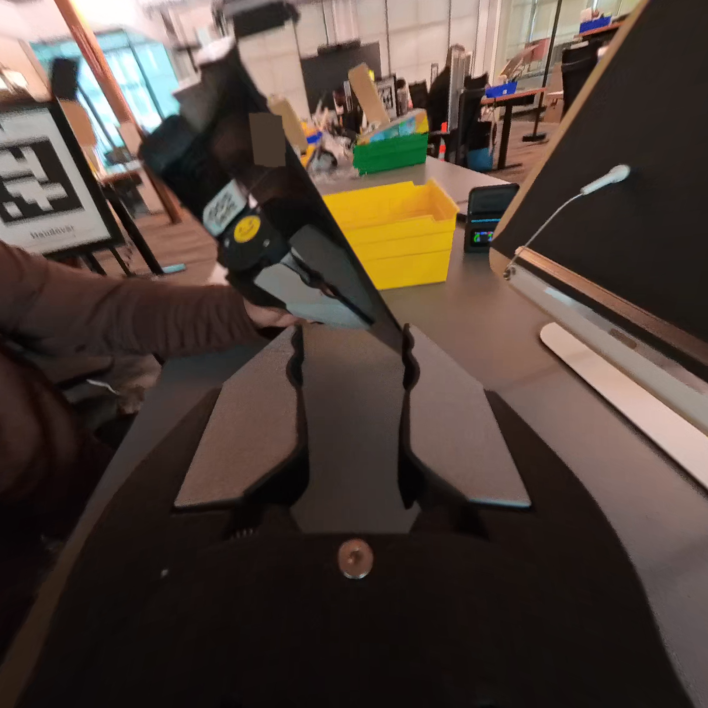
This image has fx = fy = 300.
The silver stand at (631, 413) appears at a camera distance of 23.6 centimetres.
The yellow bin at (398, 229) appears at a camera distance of 39.1 centimetres.
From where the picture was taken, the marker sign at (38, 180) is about 63.7 centimetres away.
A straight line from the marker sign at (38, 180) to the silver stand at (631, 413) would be 106.9 centimetres long.
